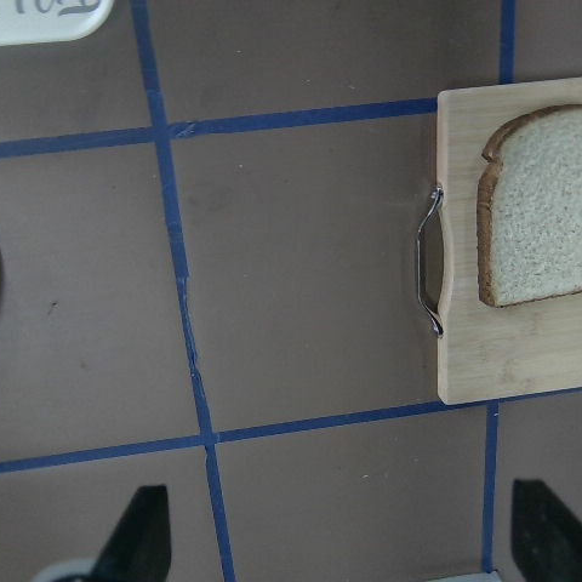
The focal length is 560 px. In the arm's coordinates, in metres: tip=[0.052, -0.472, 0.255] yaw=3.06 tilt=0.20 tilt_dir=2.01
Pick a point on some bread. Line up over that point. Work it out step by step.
Bread: pixel (554, 181)
Where the gripper would land: (274, 270)
Gap right in the image ≈ 0.192 m
Gap up in the image ≈ 0.061 m
Image right, in the arm's axes = (cos(yaw), sin(yaw)) = (cos(3.06), sin(3.06)) = (-0.997, 0.082)
Image up, in the arm's axes = (-sin(yaw), cos(yaw)) = (-0.082, -0.997)
Move = gap right * image right + gap up * image up = 0.192 * (-0.997, 0.082) + 0.061 * (-0.082, -0.997) = (-0.196, -0.045) m
New position = tip + move = (0.052, -0.472) + (-0.196, -0.045) = (-0.144, -0.517) m
Distance to move = sqrt((-0.196)^2 + (-0.045)^2) = 0.201 m
Lined up already (within 0.02 m)? 0.201 >= 0.02, so no
